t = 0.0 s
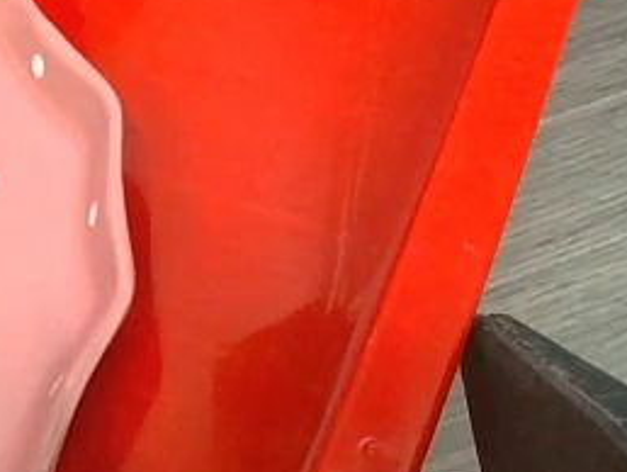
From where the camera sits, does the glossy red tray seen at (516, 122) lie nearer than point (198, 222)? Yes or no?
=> Yes.
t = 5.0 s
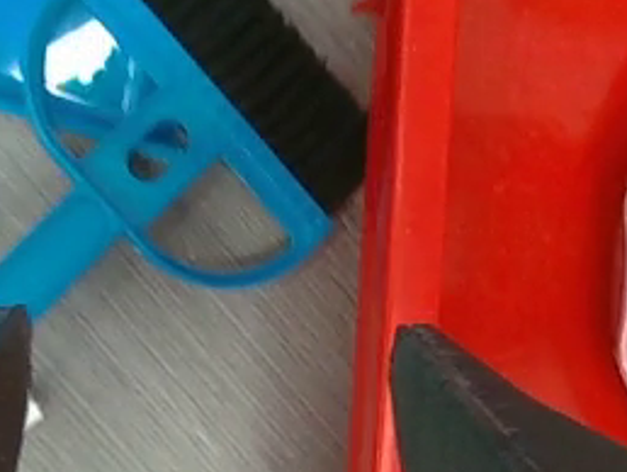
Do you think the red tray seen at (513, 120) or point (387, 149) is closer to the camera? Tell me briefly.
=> Point (387, 149).
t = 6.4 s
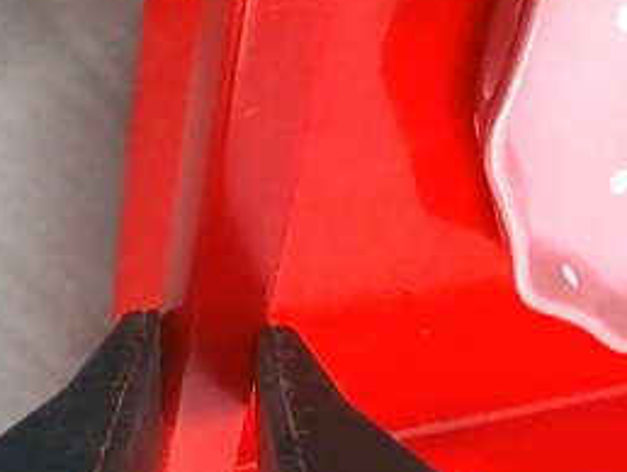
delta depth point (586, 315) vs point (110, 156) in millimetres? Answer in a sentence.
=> My estimate is 45 mm.
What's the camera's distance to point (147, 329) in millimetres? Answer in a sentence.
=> Its depth is about 130 mm.
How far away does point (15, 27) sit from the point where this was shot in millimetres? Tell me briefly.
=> Depth: 179 mm.
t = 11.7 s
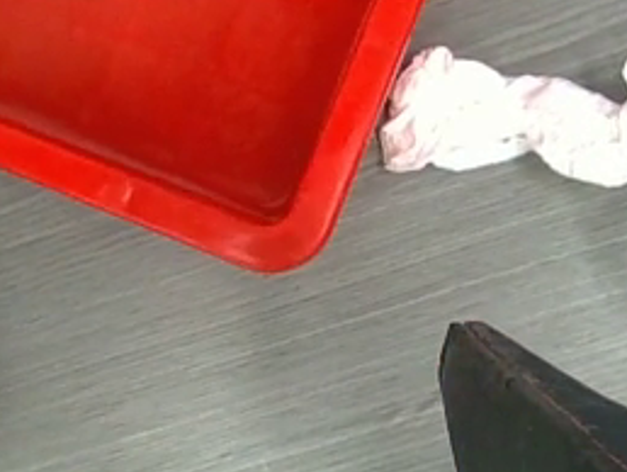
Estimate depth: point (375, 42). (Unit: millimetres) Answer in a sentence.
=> I'd estimate 284 mm.
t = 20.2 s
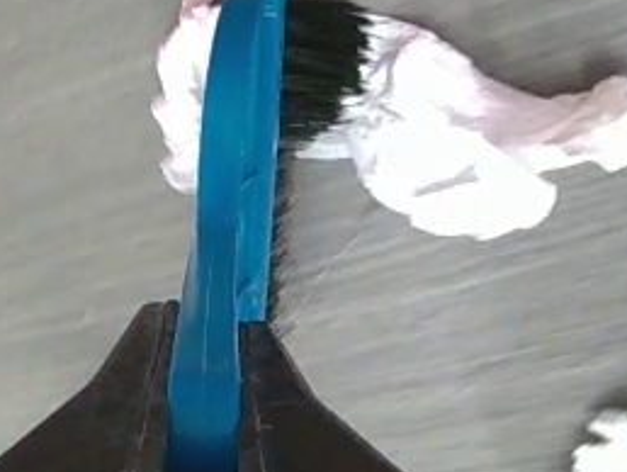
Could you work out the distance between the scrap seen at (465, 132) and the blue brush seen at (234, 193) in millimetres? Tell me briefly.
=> Close to 94 mm.
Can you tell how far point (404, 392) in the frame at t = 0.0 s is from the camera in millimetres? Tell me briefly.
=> Estimated at 136 mm.
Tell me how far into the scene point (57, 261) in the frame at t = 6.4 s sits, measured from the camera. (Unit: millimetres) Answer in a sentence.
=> The camera is 214 mm from point (57, 261) in the frame at t = 6.4 s.
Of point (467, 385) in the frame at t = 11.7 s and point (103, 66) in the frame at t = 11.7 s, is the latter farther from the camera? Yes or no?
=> Yes.
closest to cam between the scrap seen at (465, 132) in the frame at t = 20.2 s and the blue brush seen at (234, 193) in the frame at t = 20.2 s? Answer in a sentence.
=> That would be the blue brush.
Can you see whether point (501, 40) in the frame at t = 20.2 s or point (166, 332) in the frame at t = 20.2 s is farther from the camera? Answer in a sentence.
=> Point (501, 40) in the frame at t = 20.2 s is further away.
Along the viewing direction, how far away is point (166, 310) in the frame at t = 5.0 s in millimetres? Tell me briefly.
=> 287 mm.
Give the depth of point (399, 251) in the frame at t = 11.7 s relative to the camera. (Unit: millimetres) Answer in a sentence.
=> Its depth is about 358 mm.
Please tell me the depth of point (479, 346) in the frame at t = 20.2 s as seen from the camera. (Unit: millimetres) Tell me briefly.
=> About 269 mm from the camera.
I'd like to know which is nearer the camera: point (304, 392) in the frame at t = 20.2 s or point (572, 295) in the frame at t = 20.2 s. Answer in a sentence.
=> That would be point (304, 392) in the frame at t = 20.2 s.
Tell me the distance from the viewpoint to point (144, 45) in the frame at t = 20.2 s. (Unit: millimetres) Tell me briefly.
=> Estimated at 236 mm.
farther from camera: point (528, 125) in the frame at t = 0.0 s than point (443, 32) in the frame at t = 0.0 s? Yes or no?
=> No.
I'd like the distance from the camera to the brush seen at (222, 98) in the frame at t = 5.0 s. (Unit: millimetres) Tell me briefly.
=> Roughly 274 mm from the viewpoint.
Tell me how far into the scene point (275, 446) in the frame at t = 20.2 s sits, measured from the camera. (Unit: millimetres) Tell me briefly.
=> Estimated at 91 mm.
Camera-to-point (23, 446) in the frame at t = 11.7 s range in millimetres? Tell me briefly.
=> 358 mm, roughly.
